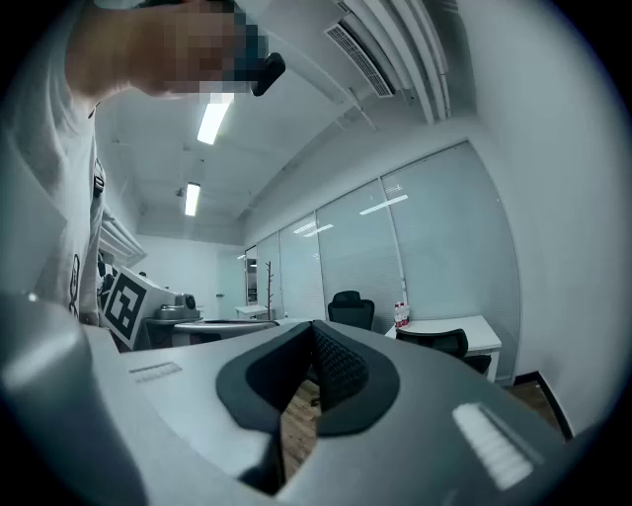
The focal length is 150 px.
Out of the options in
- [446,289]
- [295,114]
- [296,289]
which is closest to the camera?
[446,289]

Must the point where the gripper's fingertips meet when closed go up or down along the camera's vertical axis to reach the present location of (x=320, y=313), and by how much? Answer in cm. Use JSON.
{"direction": "down", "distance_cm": 81.6}

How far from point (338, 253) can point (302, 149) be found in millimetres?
1840

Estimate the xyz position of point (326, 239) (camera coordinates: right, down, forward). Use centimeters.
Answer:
(14.0, -16.0, 202.2)

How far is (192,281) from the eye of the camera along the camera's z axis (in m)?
3.090

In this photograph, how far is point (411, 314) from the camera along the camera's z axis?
1.205 m

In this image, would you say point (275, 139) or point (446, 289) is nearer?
point (446, 289)

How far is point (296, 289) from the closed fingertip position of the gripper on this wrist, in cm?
237.9

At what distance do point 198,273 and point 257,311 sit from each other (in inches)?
81.88

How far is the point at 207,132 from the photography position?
41.79 inches

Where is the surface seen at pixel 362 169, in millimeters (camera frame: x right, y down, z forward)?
(574, -1006, 1660)

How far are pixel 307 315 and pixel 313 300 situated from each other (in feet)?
0.924

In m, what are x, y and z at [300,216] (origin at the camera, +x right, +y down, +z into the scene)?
(-0.253, -0.568, 2.417)

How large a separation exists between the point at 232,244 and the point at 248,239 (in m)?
0.503

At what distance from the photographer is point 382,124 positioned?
144.9 centimetres

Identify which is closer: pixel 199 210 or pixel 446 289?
pixel 446 289

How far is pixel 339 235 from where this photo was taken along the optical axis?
1880 mm

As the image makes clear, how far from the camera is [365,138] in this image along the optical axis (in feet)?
5.325

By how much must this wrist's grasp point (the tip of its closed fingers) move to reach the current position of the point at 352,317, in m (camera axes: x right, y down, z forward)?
(0.353, 0.585, 1.243)

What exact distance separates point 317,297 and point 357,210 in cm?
128.1

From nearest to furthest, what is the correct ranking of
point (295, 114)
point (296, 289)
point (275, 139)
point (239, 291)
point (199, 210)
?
point (295, 114), point (275, 139), point (296, 289), point (199, 210), point (239, 291)

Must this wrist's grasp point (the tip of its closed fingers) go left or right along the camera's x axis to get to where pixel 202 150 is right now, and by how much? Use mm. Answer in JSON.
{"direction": "left", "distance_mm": 1680}

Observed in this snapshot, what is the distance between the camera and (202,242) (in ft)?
11.153

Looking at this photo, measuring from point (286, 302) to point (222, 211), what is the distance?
9.598ft

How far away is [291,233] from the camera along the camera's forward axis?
2.599 metres

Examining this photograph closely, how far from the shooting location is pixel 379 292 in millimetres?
1453

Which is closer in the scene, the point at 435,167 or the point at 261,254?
the point at 435,167
